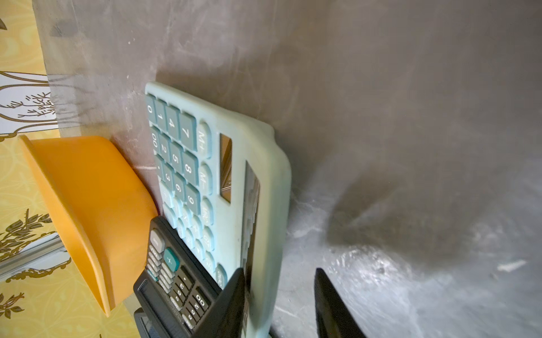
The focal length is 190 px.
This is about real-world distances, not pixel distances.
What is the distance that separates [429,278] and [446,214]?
3.2cm

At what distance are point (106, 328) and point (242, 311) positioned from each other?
855 mm

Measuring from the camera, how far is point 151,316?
0.232 meters

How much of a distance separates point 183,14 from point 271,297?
161mm

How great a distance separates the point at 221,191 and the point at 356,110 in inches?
3.10

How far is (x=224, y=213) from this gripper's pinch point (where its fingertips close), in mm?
42

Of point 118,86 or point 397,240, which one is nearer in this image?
point 397,240

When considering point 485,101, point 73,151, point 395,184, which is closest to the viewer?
point 485,101

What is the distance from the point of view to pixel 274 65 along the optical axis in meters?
0.099

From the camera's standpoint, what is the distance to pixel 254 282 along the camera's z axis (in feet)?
0.276

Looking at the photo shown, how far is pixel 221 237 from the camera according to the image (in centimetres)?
11.7

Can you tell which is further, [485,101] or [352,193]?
[352,193]

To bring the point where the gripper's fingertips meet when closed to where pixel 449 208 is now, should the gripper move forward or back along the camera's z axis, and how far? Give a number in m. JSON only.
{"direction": "back", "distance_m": 0.019}

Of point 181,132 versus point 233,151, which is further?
point 181,132

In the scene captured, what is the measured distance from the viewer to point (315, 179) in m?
0.105

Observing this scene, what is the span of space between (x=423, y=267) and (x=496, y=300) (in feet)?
0.081

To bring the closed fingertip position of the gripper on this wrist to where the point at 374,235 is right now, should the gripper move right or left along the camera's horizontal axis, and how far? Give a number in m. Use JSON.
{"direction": "right", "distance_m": 0.049}

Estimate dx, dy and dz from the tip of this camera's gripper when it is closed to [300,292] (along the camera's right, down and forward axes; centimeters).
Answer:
(1.7, 3.3, 4.4)

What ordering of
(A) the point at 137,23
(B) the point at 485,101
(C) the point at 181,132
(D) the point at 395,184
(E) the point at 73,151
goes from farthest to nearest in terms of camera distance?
(E) the point at 73,151 → (A) the point at 137,23 → (C) the point at 181,132 → (D) the point at 395,184 → (B) the point at 485,101

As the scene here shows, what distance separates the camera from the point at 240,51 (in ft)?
0.351

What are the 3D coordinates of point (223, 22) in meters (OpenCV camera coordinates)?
(-0.030, -0.078, 0.107)

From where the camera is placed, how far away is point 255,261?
0.269 feet

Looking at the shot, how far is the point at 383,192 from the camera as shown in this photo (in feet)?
0.289

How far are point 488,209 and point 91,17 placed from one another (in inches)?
12.73

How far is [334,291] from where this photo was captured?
7.8cm

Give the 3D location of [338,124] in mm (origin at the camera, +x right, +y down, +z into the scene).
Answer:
(30, -20, 90)

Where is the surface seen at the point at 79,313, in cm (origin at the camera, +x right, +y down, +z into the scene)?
(-62.2, 42.3, 60.0)
